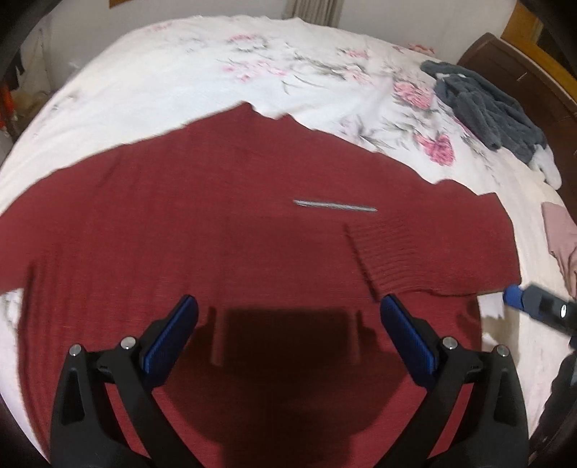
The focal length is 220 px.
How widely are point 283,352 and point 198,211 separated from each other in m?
0.133

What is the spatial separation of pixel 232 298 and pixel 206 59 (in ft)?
1.884

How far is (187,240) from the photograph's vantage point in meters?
0.164

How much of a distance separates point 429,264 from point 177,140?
11.68 inches

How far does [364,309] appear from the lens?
162mm

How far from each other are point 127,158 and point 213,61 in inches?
15.40

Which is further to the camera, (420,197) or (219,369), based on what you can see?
(420,197)

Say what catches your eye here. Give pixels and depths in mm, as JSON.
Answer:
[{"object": "floral white bedspread", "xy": [173, 72], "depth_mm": 349}]

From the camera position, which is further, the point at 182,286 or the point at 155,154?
the point at 155,154

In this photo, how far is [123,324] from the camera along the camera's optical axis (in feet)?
0.393

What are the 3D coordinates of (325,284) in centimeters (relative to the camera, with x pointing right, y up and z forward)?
(2.8, -3.7, 16.8)

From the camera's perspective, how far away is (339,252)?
18.4cm

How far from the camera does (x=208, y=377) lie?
11.9 centimetres

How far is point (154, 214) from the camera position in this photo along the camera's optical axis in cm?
16.9

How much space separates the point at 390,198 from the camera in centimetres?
22.7

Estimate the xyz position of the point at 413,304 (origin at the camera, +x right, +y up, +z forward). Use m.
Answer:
(0.109, -0.059, 0.167)

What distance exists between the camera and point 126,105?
10.76 inches

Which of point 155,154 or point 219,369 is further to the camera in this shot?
point 155,154
